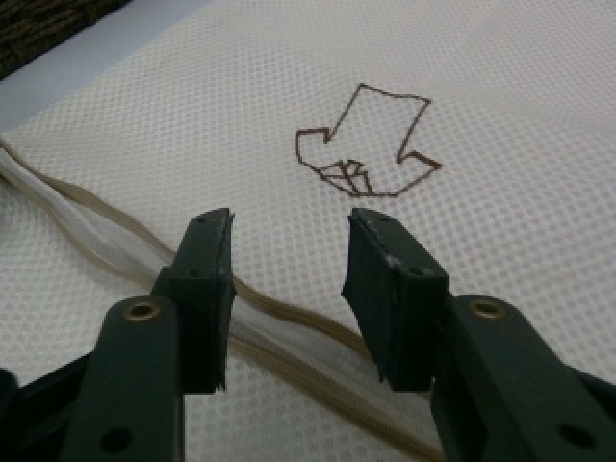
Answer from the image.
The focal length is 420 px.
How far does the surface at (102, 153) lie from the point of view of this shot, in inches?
7.2
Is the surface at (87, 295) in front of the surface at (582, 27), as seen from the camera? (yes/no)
yes
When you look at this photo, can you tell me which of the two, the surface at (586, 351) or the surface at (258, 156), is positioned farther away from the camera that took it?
surface at (258, 156)
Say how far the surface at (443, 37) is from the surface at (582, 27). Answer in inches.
2.8
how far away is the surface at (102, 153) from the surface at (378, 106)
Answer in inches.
5.0
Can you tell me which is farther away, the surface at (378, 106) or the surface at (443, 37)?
surface at (443, 37)
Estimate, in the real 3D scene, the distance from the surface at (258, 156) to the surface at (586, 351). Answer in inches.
5.1
